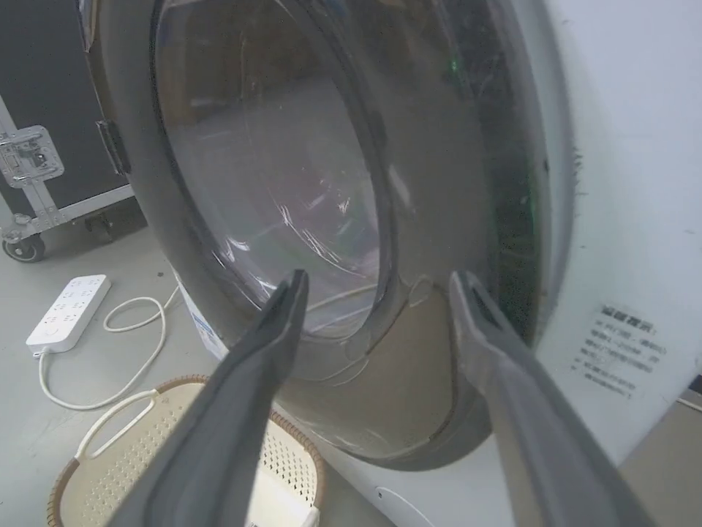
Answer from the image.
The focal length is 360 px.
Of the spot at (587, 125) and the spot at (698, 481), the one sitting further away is the spot at (698, 481).
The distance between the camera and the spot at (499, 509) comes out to 28.1 centimeters.
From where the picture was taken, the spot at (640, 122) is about 11.6 centimeters away.
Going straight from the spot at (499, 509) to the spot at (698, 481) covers 50.8 centimeters.
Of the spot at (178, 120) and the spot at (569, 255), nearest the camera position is the spot at (569, 255).
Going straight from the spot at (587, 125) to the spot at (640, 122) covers 1.7 centimeters.
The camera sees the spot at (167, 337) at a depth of 82.0 centimeters.
